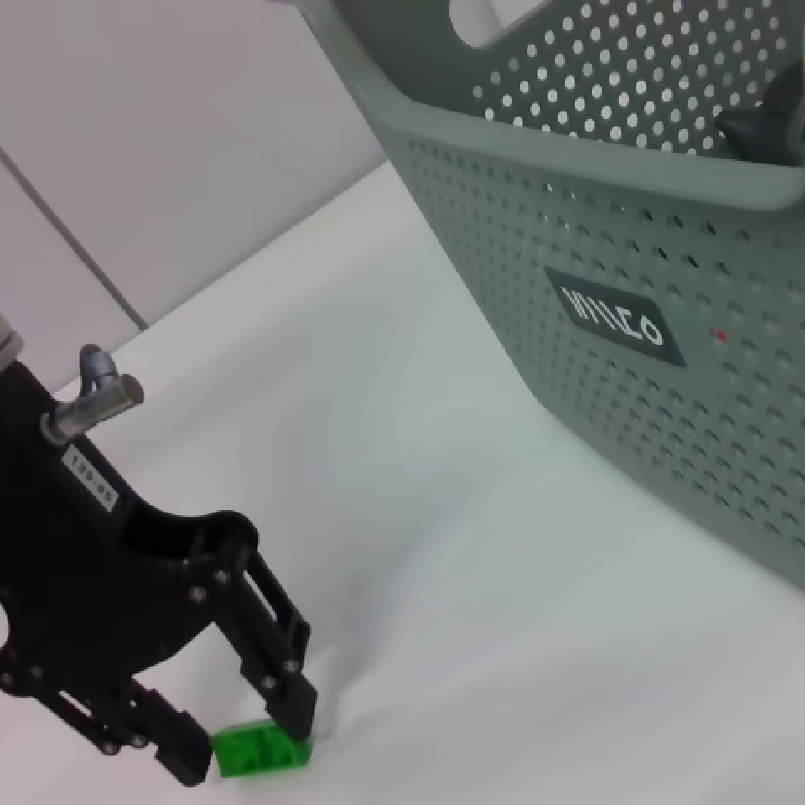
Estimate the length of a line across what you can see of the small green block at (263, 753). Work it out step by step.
Physical size ≈ 1.6 cm
Edges: (258, 722), (266, 772)
Apparent size = sqrt((266 - 258)^2 + (772 - 722)^2) = 51 px
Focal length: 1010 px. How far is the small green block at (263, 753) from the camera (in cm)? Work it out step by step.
Distance from the camera = focal length * physical size / apparent size = 1010 * 1.6 / 51 = 31.7 cm
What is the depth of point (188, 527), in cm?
31.2
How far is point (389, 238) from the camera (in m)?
0.652
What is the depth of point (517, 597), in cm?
35.9
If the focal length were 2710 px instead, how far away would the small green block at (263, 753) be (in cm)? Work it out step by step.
Distance from the camera = focal length * physical size / apparent size = 2710 * 1.6 / 51 = 85.0 cm
